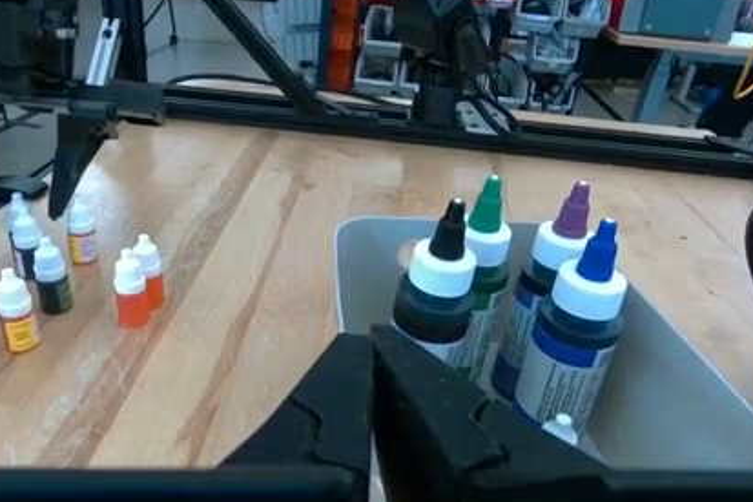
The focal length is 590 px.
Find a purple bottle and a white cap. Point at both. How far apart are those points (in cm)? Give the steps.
Purple bottle: pixel (560, 236), depth ≈ 27.0 cm
White cap: pixel (13, 300), depth ≈ 31.2 cm
Offset in the image plane ≈ 27.4 cm
Depth offset = 31.2 - 27.0 = 4.2 cm
Distance = √(offset in the image plane² + depth offset²) = √(27.4² + 4.2²) = 27.7 cm
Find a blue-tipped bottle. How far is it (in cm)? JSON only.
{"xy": [577, 331], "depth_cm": 24.3}
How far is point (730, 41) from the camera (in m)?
1.943
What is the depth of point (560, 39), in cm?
199.8
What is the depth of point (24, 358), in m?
0.320
